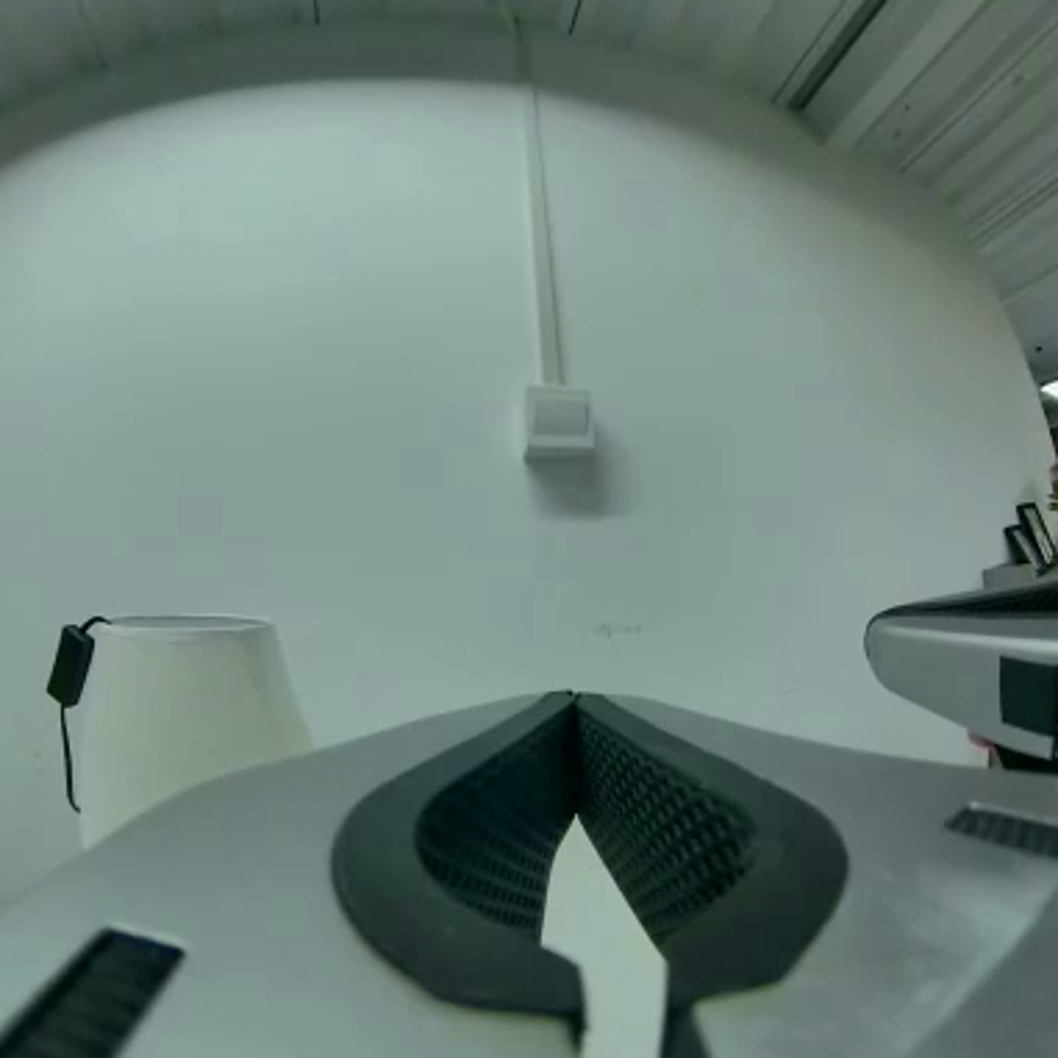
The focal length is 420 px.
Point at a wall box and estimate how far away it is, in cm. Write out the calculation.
Position in the image: (559, 423)
Edge pixels: (556, 386), (561, 455)
Span in the image = √((561 - 556)² + (455 - 386)²) = 69 px
Physical span ≈ 8.7 cm
Depth = focal length × physical span / span in the image = 420 × 8.7 / 69 = 53.0 cm
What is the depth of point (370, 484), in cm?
46.7
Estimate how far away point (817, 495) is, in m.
0.638
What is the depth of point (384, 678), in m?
0.427
